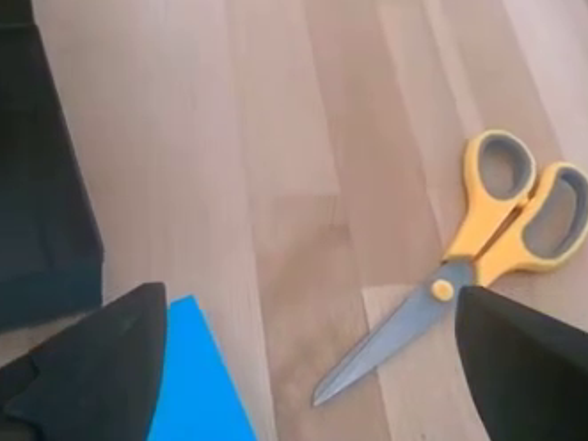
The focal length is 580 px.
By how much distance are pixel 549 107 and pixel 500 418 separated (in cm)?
31.0

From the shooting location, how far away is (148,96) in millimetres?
279

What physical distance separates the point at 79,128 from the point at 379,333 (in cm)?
16.3

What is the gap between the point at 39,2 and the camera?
28.7cm

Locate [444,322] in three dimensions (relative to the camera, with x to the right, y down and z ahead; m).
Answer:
(0.068, 0.047, 0.268)

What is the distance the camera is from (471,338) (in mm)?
102

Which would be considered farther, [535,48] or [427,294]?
[535,48]

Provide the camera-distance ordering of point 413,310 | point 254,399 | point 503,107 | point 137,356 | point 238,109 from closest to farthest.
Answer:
point 137,356 → point 254,399 → point 413,310 → point 238,109 → point 503,107

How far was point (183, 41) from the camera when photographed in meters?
0.302

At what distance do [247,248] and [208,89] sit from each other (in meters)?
0.089

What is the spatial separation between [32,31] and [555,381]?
211 millimetres

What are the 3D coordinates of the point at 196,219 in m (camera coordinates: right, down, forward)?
(-0.044, 0.000, 0.256)

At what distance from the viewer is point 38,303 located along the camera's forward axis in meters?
0.196

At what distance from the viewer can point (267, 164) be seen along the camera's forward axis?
0.281 metres

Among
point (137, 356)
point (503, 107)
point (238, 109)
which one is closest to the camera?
point (137, 356)

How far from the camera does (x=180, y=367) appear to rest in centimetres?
21.1

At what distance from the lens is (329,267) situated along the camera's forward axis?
0.264 metres

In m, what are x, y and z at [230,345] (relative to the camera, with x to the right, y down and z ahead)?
(-0.026, 0.051, 0.233)

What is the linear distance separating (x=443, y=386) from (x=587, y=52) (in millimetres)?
266

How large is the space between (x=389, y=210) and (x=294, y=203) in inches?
1.93

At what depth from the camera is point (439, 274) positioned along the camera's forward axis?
0.899 feet

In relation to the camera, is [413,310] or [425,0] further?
[425,0]
